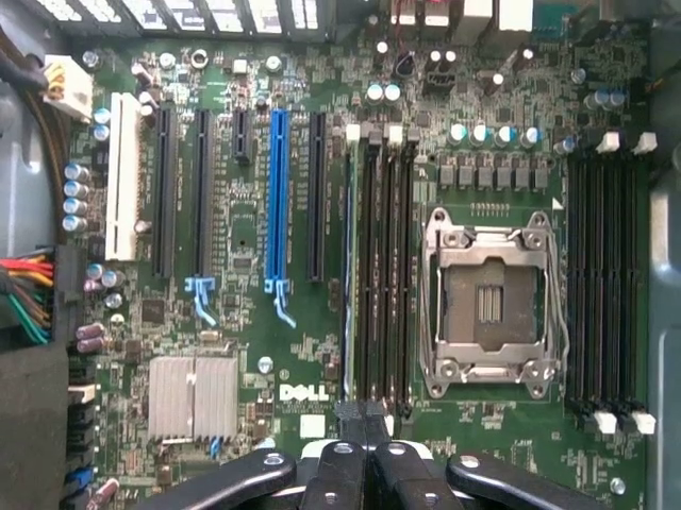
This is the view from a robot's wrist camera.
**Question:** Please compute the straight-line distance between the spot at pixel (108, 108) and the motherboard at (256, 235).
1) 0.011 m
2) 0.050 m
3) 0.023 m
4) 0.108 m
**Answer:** 4

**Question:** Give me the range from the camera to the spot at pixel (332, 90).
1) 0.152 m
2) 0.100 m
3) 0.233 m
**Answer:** 3

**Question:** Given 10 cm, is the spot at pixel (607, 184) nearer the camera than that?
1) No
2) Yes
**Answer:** 1

